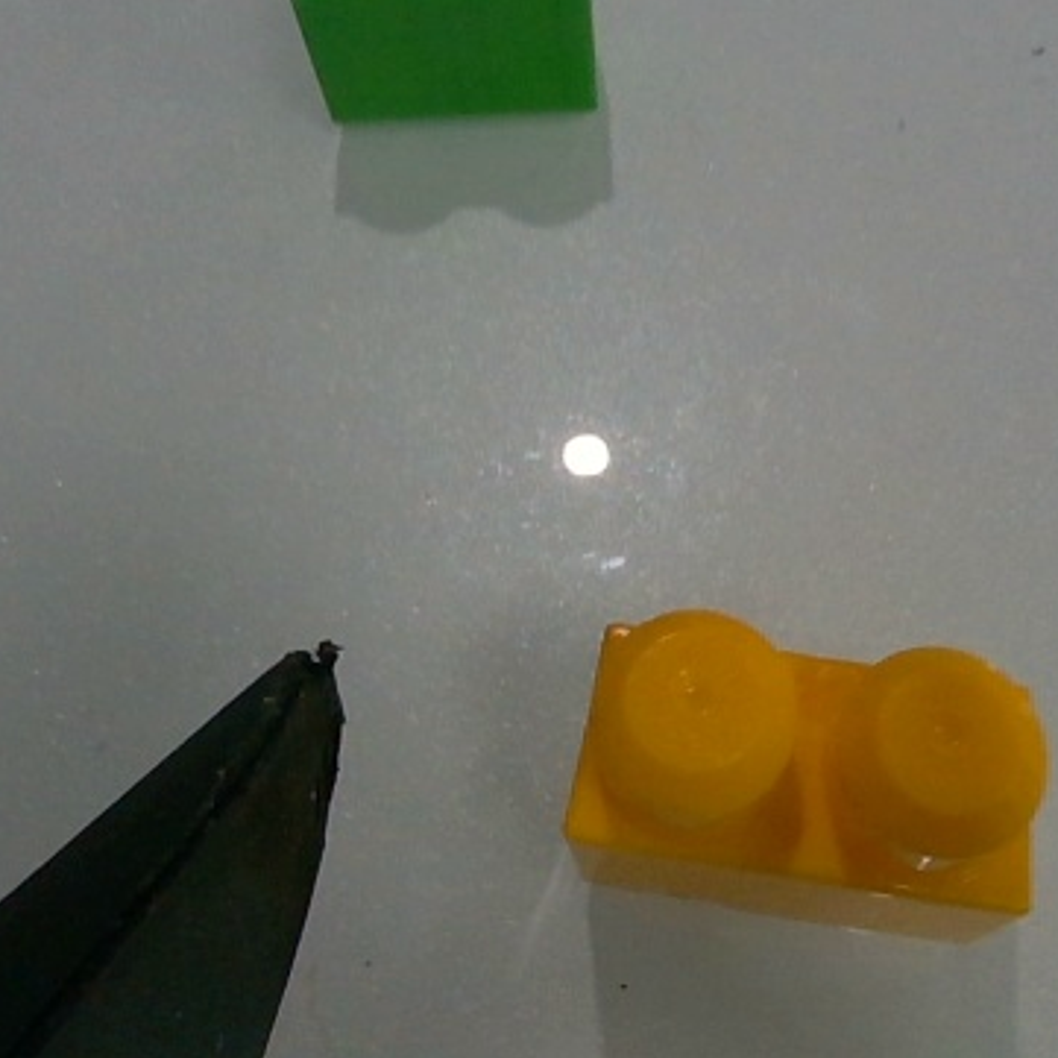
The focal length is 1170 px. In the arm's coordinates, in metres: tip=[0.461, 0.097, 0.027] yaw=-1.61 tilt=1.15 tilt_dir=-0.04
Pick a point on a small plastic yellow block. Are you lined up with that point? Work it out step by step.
Small plastic yellow block: pixel (804, 775)
Spot straight below the gripper: (731, 809)
Error right in the image: about 0.011 m
Error up in the image: about 0.007 m
Image right, in the arm's axes = (cos(yaw), sin(yaw)) = (cos(-1.61), sin(-1.61)) = (-0.039, -0.999)
Image up, in the arm's axes = (-sin(yaw), cos(yaw)) = (0.999, -0.039)
Move = error right * image right + error up * image up = 0.011 * (-0.039, -0.999) + 0.007 * (0.999, -0.039) = (0.007, -0.011) m
Target = tip + move = (0.461, 0.097) + (0.007, -0.011) = (0.468, 0.086) m
Distance to move = sqrt(0.007^2 + (-0.011)^2) = 0.013 m
Lined up (within 0.02 m)? 0.013 < 0.02, so yes
